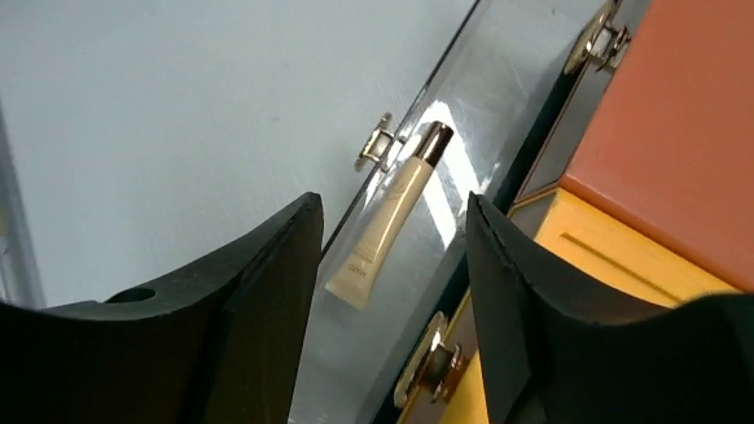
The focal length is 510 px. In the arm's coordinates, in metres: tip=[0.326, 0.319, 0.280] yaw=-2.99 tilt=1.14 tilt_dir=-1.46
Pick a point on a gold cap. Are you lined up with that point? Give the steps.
Gold cap: pixel (435, 139)
Spot straight below the gripper: (377, 244)
Gap right in the picture: about 0.035 m
Gap up in the picture: about 0.066 m
Picture right, in the arm's axes = (cos(yaw), sin(yaw)) = (cos(-2.99), sin(-2.99)) = (-0.989, -0.151)
Picture up, in the arm's axes = (-sin(yaw), cos(yaw)) = (0.151, -0.989)
Move = gap right * picture right + gap up * picture up = 0.035 * (-0.989, -0.151) + 0.066 * (0.151, -0.989) = (-0.025, -0.071) m
New position = tip + move = (0.326, 0.319) + (-0.025, -0.071) = (0.301, 0.248) m
Distance to move = sqrt((-0.025)^2 + (-0.071)^2) = 0.075 m
Lined up (within 0.02 m)? 0.075 >= 0.02, so no
